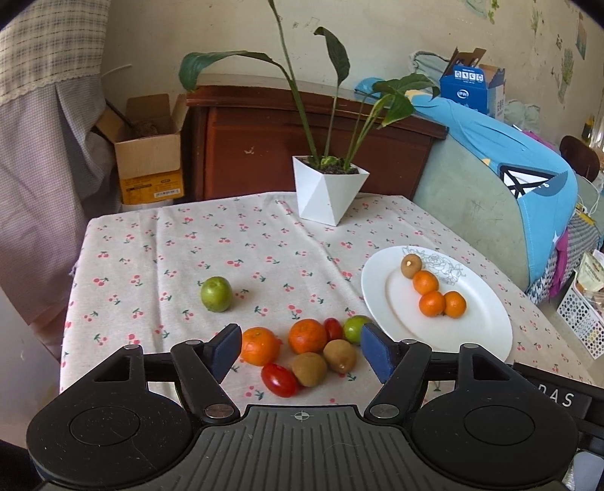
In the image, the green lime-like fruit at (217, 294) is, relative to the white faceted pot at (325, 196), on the left.
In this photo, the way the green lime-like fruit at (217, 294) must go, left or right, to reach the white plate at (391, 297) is right.
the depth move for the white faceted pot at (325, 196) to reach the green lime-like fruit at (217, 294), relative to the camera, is closer
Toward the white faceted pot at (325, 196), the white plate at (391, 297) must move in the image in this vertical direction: up.
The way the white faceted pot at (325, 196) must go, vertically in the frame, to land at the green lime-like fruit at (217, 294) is down.
